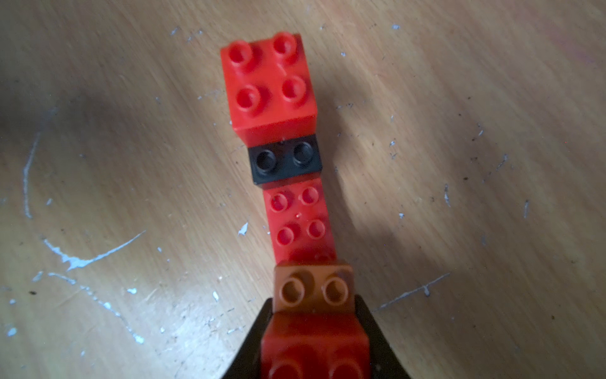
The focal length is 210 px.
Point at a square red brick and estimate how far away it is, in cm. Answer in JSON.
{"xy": [269, 86], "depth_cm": 7.9}
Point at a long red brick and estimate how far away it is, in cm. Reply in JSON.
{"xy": [300, 220], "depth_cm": 9.5}
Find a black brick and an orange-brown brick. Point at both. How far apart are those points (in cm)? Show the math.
Black brick: pixel (284, 161), depth ≈ 9.1 cm
Orange-brown brick: pixel (314, 288), depth ≈ 7.4 cm
Offset in the image plane ≈ 4.5 cm
Depth offset = 9.1 - 7.4 = 1.7 cm
Total distance = sqrt(offset in the image plane^2 + depth offset^2) = sqrt(4.5^2 + 1.7^2) = 4.8 cm
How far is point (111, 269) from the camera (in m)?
0.124
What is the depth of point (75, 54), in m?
0.140
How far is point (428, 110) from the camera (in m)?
0.141
